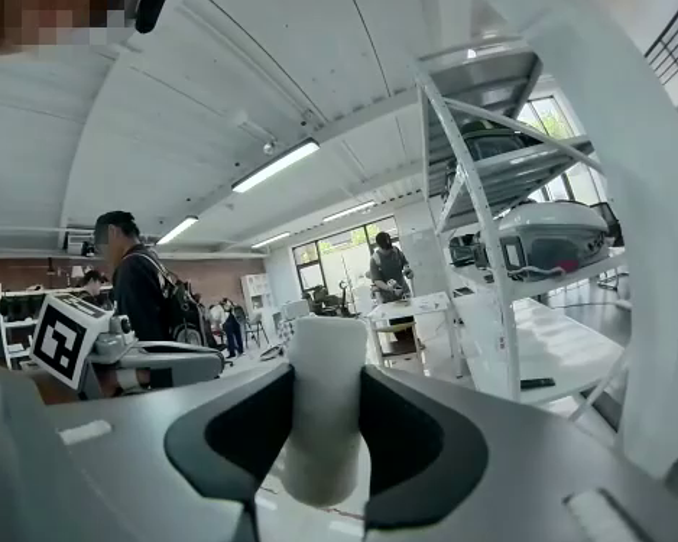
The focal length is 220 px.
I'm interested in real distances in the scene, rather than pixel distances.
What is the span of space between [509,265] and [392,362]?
216.7cm

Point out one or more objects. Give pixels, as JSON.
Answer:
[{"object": "small white cylinder", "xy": [323, 402]}]

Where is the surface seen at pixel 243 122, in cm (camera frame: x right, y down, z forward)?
(-76.5, -119.3, 144.7)

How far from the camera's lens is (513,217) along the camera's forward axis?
623 mm

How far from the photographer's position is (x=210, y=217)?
3.633 meters

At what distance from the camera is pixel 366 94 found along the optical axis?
179.5 cm

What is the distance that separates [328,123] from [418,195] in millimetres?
3379

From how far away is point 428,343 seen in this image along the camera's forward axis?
114.21 inches

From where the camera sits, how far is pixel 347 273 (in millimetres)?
4817

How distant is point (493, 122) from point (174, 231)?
13.136 ft

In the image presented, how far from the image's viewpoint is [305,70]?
4.494 ft

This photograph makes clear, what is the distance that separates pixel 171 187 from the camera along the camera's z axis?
2.365 m

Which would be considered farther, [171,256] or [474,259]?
[171,256]

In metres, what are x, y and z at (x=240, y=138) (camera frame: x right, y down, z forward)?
(-1.051, -1.419, 1.979)

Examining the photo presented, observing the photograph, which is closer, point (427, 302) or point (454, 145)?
point (454, 145)

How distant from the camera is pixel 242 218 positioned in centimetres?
419.0

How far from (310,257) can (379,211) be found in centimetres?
191.9

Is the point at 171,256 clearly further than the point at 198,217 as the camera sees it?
Yes
